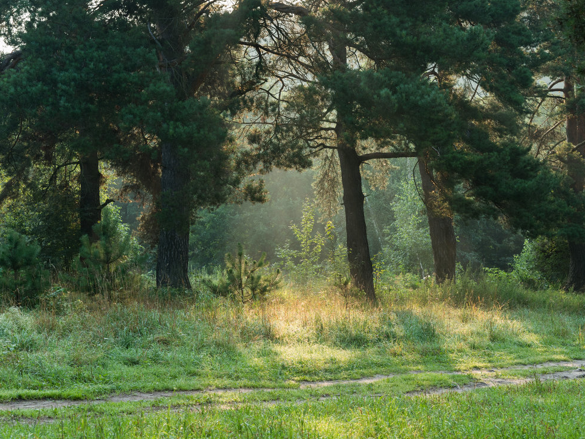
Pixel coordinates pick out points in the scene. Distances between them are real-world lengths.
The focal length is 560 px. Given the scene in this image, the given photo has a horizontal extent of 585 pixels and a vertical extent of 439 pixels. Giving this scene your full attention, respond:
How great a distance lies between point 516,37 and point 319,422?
48.2 ft

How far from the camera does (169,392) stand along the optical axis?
694 cm

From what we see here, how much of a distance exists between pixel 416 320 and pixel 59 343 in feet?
21.8

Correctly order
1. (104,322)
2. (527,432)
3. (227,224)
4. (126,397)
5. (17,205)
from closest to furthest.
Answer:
(527,432) < (126,397) < (104,322) < (17,205) < (227,224)

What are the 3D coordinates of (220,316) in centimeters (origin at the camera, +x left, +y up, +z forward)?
(136, -184, 1061)

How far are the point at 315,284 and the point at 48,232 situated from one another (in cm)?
934

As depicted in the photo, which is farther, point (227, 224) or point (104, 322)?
point (227, 224)

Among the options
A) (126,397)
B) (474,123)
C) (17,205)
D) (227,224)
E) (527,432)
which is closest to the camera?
(527,432)

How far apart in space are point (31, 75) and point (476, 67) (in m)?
10.9

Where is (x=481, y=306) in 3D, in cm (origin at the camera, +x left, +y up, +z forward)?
(-545, -249, 1590)

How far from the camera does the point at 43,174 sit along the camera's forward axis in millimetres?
20116

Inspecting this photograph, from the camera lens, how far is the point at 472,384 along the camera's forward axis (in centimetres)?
753

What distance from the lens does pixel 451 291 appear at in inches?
648

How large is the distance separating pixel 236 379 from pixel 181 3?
33.4 feet

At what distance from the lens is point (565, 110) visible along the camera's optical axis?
20736mm

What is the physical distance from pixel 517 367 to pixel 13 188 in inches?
658

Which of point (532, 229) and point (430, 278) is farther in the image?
point (430, 278)

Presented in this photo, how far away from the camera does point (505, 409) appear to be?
514 centimetres

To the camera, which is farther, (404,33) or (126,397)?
(404,33)

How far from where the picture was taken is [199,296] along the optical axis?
13166mm

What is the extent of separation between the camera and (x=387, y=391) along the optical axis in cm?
692

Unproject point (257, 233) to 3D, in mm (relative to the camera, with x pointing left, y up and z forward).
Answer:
(3152, -1236, 50595)

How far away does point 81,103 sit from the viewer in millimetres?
13524
